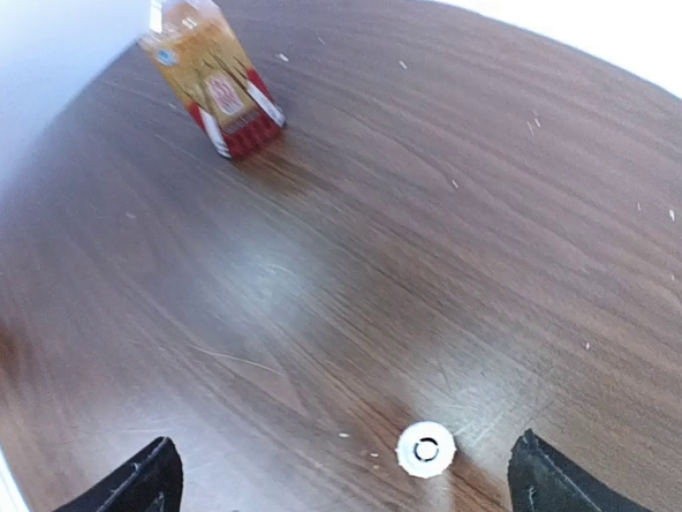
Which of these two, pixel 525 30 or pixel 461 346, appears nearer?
pixel 461 346

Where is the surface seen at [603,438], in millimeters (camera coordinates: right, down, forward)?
(158, 110, 182)

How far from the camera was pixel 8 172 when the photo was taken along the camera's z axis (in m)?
0.478

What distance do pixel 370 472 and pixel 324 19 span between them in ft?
1.565

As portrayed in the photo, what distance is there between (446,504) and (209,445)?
156 mm

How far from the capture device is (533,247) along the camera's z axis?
24.5 centimetres

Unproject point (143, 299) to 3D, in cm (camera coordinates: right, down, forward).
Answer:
(-16.4, 3.6, 29.6)

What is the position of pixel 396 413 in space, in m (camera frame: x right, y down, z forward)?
(0.033, 0.094, 0.219)

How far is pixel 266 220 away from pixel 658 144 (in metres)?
0.348

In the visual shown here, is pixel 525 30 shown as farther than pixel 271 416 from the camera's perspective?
Yes

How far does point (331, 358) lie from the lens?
0.799 ft

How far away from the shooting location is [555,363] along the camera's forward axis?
0.210 metres

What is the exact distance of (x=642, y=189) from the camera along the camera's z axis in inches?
9.56

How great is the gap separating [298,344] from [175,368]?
9.7cm

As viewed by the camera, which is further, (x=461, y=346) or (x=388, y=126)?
(x=388, y=126)

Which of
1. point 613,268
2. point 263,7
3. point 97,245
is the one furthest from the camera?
point 263,7

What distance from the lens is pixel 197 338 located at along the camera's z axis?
269 mm

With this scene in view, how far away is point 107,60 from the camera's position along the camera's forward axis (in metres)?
0.560

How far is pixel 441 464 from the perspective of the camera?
0.651ft

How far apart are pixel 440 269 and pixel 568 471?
19.2 cm

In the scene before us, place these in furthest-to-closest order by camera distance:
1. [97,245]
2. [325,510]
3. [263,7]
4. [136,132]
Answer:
[263,7] → [136,132] → [97,245] → [325,510]

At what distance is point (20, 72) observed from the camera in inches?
17.31
